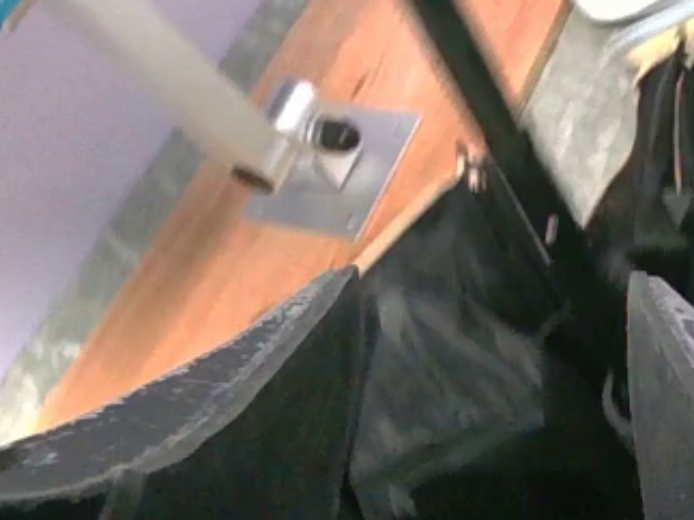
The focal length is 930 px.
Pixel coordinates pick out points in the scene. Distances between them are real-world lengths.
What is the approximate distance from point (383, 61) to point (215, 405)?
1.905 feet

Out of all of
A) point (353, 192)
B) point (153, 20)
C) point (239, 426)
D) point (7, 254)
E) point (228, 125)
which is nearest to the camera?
point (239, 426)

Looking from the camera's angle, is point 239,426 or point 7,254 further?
point 7,254

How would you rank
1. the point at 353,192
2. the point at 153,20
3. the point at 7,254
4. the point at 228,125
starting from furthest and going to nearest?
the point at 7,254 > the point at 353,192 > the point at 228,125 > the point at 153,20

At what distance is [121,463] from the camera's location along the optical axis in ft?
0.257

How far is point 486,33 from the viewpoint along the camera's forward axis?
0.618 m

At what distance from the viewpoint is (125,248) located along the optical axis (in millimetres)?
691

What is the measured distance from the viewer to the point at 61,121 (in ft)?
2.258

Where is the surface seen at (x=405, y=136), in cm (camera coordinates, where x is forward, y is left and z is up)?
(59.7, -3.8, 7.9)

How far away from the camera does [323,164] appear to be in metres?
0.590

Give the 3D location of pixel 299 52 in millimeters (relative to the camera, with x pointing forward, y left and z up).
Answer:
(701, 33, 155)

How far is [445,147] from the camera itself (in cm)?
58.0

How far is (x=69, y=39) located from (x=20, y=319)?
7.68 inches

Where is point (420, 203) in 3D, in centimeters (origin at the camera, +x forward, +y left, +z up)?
(55.8, -4.5, 3.4)

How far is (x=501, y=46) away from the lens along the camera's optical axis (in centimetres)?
60.5

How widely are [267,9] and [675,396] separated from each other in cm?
71.9

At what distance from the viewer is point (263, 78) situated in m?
0.711

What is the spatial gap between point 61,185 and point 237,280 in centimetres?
17.5

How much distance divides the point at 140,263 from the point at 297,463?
56.5 centimetres

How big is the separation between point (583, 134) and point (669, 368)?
47.1cm

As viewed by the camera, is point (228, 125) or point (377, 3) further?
point (377, 3)

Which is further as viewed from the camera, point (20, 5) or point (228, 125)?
point (228, 125)

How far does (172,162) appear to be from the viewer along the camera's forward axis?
2.369 ft
